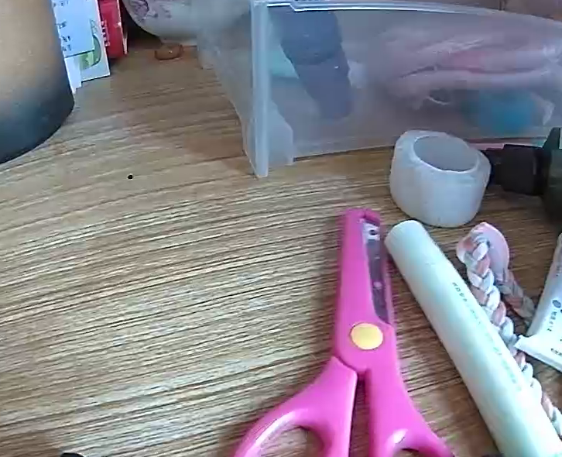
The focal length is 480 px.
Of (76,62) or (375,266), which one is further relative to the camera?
(76,62)

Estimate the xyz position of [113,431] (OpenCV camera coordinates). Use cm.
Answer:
(-4.7, 5.4, 11.7)

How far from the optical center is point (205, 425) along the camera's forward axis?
0.119 metres

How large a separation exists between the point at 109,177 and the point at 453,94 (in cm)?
16.5

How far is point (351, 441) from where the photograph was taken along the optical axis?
11.4 cm

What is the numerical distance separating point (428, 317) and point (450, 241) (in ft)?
0.158

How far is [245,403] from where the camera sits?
4.90 inches

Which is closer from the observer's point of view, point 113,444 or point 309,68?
point 113,444

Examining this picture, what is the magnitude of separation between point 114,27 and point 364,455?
0.982 feet

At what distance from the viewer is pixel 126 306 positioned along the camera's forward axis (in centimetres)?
15.2

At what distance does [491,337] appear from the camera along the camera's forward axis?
0.401ft

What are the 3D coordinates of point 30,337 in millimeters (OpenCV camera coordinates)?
(-85, 33, 142)

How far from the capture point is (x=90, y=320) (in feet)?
0.483

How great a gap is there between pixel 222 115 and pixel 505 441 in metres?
0.208

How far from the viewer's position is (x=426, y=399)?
0.125 meters

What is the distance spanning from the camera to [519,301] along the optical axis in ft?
0.484

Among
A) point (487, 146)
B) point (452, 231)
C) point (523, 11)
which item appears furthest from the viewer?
point (523, 11)

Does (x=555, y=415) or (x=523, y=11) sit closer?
(x=555, y=415)

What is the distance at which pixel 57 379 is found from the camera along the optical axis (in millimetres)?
130

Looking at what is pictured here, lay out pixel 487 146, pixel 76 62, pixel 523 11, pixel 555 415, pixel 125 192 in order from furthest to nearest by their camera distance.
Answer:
pixel 523 11 > pixel 76 62 > pixel 487 146 > pixel 125 192 > pixel 555 415

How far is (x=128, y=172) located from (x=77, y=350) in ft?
0.325

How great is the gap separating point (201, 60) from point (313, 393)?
25.6cm

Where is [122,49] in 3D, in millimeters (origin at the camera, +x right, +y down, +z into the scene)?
(-107, -129, 303)
